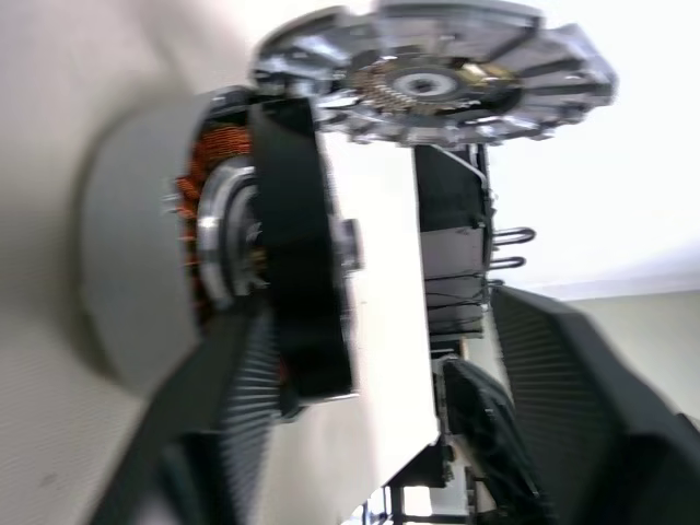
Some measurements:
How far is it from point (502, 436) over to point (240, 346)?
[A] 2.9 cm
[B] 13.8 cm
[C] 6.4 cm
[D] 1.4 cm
B

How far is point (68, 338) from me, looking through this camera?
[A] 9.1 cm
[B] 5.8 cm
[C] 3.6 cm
A

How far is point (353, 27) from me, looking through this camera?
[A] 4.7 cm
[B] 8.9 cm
B

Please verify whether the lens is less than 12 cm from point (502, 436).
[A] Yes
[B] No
B

